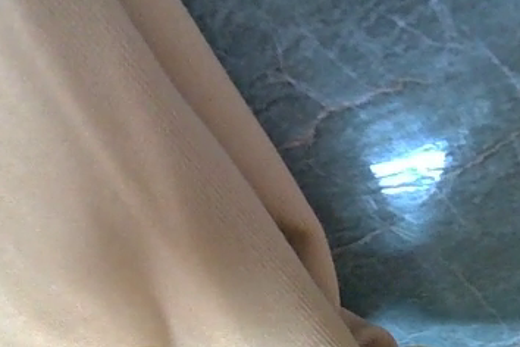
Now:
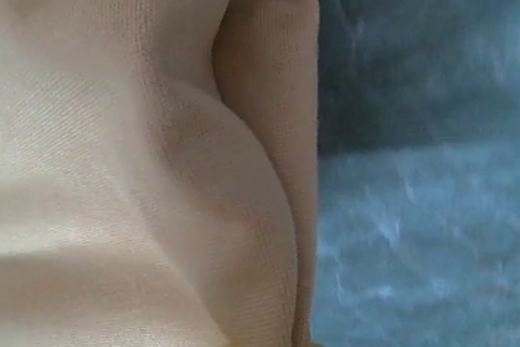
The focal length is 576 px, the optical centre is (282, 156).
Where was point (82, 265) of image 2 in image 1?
out of view
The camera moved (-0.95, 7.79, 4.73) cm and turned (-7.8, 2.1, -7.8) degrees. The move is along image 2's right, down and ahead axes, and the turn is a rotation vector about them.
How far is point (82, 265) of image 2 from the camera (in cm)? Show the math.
Match in image 1: out of view, so can't triangulate
Depth by eye ≈ 14.0 cm
